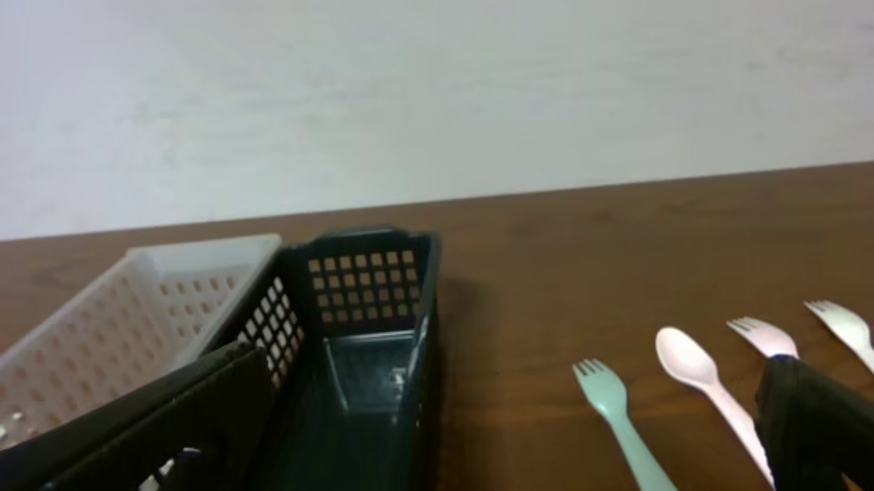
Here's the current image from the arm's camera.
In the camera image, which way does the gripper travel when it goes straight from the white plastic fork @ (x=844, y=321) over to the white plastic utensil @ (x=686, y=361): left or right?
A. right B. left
B. left

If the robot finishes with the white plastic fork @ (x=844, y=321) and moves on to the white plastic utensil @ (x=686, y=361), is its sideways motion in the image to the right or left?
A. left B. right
A. left

